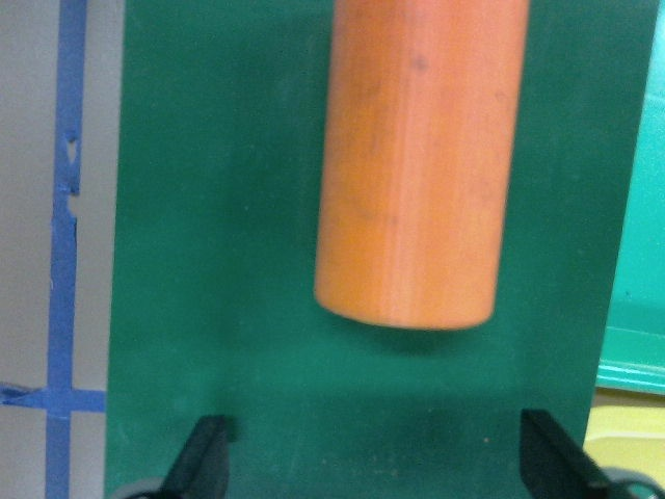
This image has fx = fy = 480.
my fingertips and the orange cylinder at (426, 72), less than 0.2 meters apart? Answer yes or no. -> yes
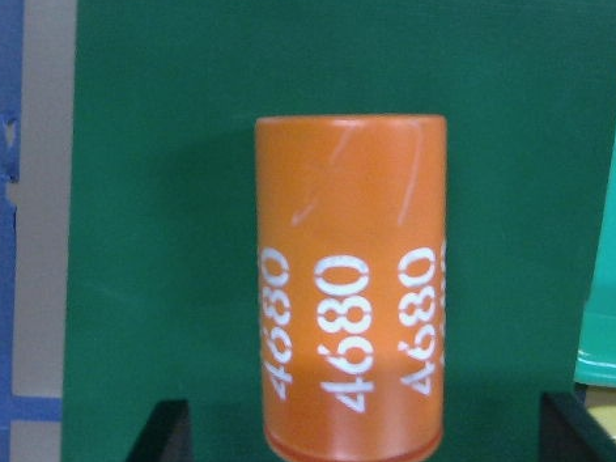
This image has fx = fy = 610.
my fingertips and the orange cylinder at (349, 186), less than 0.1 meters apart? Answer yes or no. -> yes
